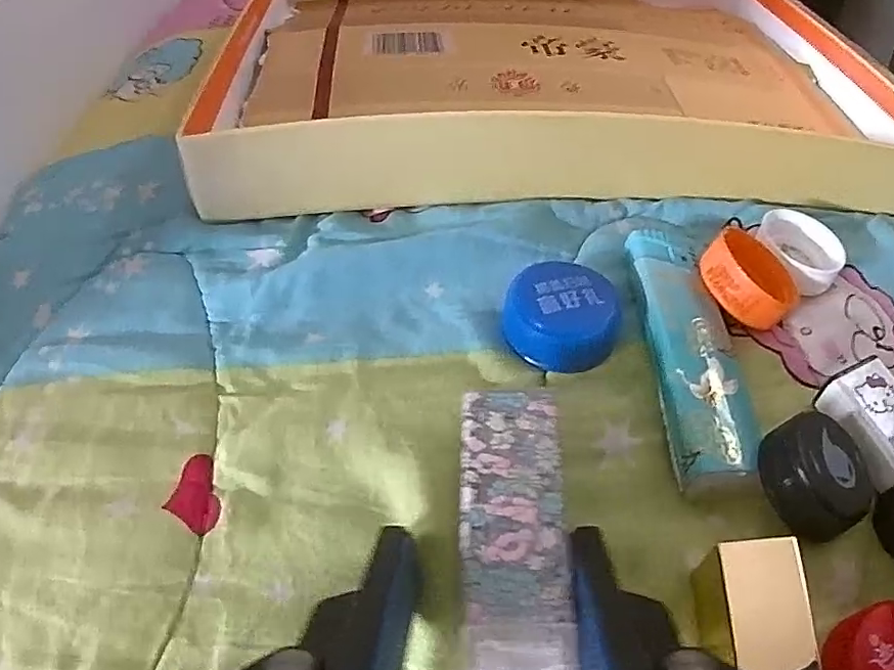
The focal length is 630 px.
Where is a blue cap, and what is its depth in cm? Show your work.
Pixel: (561, 315)
Edges: (499, 312), (622, 323)
Span in pixels = √((622 - 499)² + (323 - 312)²) = 123 px
True span ≈ 3.1 cm
Depth = focal length × true span / span in pixels = 630 × 3.1 / 123 = 15.9 cm
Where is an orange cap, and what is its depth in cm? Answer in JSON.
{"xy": [746, 279], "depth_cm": 15.6}
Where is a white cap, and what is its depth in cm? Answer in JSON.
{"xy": [802, 249], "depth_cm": 19.0}
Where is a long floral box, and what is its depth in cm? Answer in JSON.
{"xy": [510, 487], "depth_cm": 12.6}
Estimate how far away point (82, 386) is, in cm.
14.3
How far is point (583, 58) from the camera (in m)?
0.259
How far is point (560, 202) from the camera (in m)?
0.195
